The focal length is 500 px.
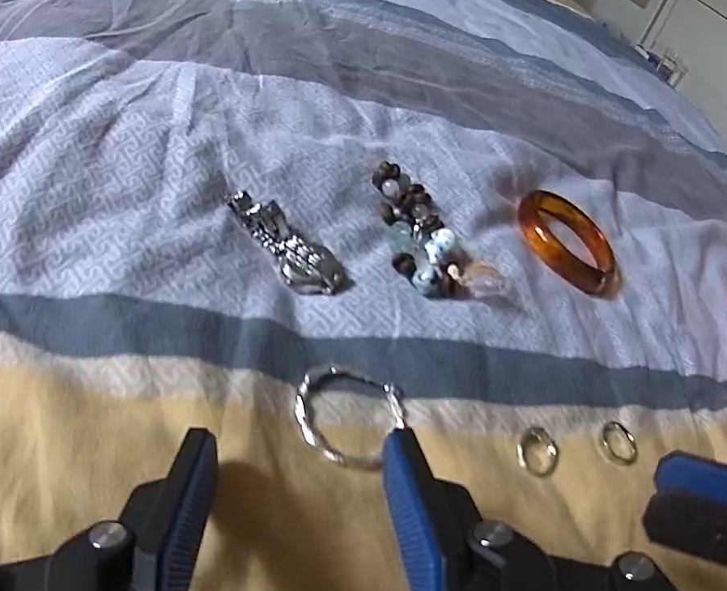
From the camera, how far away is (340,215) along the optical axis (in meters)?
0.219

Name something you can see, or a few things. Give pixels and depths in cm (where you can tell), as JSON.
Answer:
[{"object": "silver metal watch", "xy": [289, 248], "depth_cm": 19.6}, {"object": "twisted silver wire bangle", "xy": [346, 422]}, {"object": "translucent amber bangle", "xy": [568, 244]}]

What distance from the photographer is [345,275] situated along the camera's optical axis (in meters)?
0.197

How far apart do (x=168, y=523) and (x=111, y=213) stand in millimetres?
135

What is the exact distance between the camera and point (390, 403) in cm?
16.8

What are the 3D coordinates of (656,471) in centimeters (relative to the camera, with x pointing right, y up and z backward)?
(11.4, -6.5, -15.8)

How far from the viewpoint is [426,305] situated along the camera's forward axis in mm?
202

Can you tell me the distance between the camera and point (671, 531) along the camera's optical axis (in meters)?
0.122

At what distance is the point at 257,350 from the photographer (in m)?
0.161

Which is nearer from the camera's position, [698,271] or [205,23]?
[205,23]

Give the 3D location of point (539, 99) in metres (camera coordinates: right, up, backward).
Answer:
(0.175, 0.189, -0.437)

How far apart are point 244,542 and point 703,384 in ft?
0.916

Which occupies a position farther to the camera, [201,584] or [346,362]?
[346,362]

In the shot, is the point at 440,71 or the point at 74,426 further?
the point at 440,71

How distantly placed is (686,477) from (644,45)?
2304 mm

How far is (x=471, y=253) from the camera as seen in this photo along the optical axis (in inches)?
9.25

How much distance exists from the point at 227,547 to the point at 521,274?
0.605 ft

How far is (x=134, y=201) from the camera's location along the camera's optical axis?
180 mm
